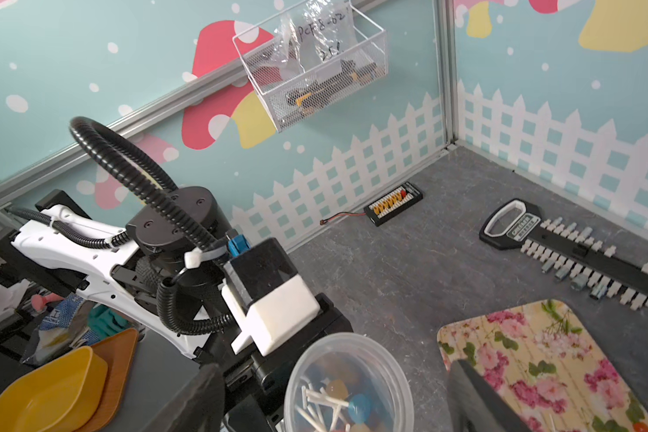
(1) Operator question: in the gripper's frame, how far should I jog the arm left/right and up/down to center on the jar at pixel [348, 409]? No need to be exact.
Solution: 1 cm right, then 4 cm down
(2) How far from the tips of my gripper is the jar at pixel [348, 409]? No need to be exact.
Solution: 5 cm
